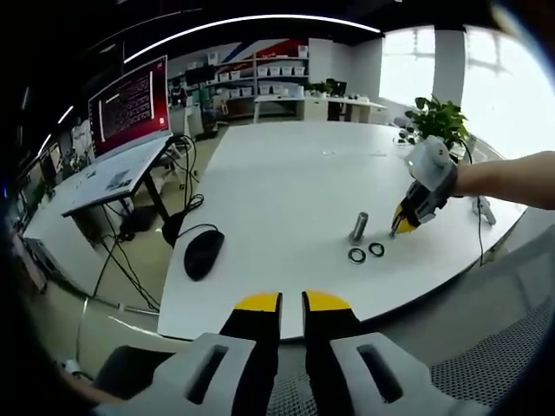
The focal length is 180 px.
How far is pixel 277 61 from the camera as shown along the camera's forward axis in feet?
12.11

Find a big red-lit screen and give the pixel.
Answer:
(130, 106)

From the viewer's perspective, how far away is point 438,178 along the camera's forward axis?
20.5 cm

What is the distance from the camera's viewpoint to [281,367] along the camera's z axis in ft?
0.59

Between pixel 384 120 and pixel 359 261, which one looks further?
pixel 384 120

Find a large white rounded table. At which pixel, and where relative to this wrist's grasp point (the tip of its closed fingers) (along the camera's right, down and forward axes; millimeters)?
(286, 198), offset (-3, -81, 339)

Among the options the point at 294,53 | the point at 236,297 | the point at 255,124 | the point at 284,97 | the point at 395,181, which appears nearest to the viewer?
the point at 236,297

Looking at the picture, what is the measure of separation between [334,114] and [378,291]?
3964 mm

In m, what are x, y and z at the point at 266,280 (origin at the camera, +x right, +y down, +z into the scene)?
(-0.038, 0.117, 0.292)

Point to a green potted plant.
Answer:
[438, 117]

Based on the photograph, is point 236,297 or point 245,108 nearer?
point 236,297

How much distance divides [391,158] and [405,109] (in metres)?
3.13

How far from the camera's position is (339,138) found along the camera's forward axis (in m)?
0.85

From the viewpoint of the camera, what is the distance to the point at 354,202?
0.45 m

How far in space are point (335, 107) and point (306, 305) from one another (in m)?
4.11

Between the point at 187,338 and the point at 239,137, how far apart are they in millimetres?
909

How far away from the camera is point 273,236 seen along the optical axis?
369 millimetres

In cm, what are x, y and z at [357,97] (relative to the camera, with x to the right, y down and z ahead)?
(143.9, -237.5, 311.8)

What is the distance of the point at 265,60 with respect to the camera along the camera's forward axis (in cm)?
364.7

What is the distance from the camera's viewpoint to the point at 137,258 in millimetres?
1197
